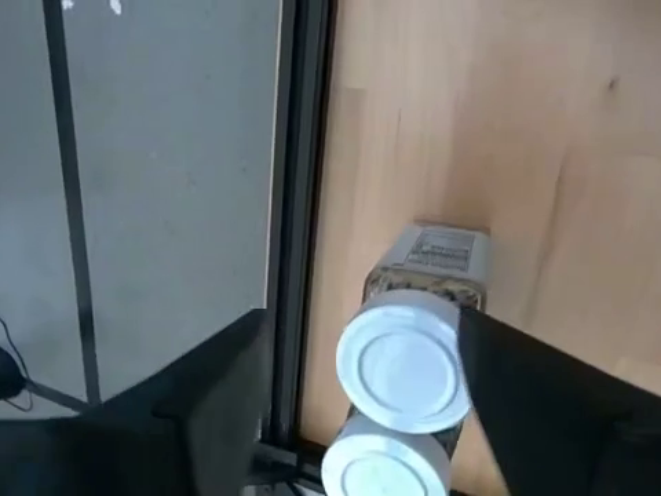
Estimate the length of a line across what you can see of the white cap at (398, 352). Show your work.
Real span ~ 4.3 cm
Opposite edges: (392, 292), (408, 431)
Span in the image = sqrt((408 - 392)**2 + (431 - 292)**2) = 140 px
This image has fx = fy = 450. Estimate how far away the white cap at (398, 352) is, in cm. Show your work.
Depth = focal length * real span / span in the image = 450 * 4.3 / 140 = 13.8 cm
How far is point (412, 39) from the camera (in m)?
0.200
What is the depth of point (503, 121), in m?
0.198
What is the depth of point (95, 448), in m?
0.037
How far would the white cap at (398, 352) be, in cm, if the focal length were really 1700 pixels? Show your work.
Depth = focal length * real span / span in the image = 1700 * 4.3 / 140 = 52.2 cm
